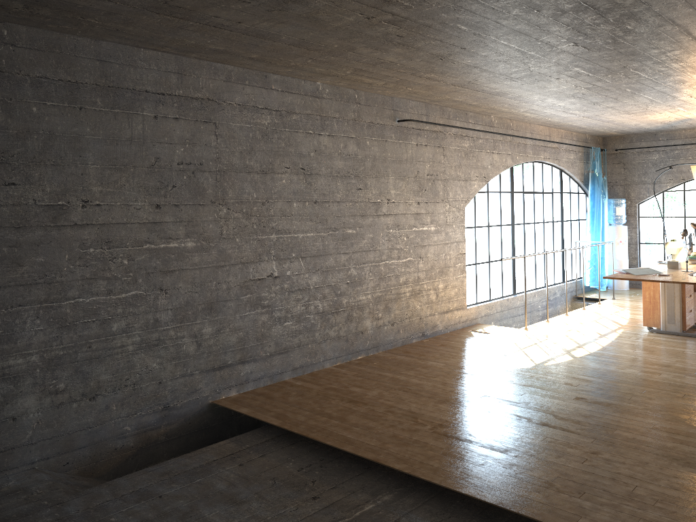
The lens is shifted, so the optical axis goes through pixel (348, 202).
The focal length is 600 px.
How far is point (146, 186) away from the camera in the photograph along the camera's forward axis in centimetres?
408

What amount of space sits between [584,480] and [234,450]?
79.3 inches

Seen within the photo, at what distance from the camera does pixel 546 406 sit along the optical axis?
4179 mm

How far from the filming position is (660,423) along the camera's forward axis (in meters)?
3.82

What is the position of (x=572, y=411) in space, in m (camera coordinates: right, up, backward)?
(1.52, -1.41, -4.06)

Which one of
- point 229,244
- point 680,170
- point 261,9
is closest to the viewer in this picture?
point 261,9

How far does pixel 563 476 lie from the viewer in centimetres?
309

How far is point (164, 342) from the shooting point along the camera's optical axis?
4.15 meters

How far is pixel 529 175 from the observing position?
35028 mm

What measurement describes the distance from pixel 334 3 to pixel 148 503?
278 centimetres

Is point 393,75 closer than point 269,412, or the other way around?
point 269,412

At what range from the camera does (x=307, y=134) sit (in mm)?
5174

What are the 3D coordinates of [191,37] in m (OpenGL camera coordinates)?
(-1.00, 1.06, -3.84)

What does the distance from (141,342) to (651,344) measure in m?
4.81

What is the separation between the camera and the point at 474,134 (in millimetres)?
7154

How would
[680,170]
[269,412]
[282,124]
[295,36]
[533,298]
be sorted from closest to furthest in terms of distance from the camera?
1. [295,36]
2. [269,412]
3. [282,124]
4. [533,298]
5. [680,170]

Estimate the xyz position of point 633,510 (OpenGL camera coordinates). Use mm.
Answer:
(1308, -1406, -2745)

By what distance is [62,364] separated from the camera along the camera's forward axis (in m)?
3.65

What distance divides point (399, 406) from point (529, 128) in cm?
511

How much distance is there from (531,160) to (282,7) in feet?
18.8

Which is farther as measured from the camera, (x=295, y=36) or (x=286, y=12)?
(x=295, y=36)

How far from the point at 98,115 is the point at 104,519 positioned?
91.7 inches

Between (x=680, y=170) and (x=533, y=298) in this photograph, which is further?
(x=680, y=170)
